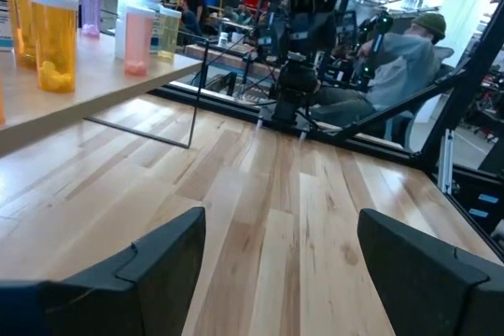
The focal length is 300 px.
[request] On which side, left or right, of the fingers is the bottles at 54,47?
[reply] left
[request] From the hand camera, give the bottles at 54,47's vertical offset from the gripper centerline. (Unit: cm)
[reply] 6.5 up
[request] Depth to the bottles at 54,47, please. (Unit: cm)
[reply] 20.4
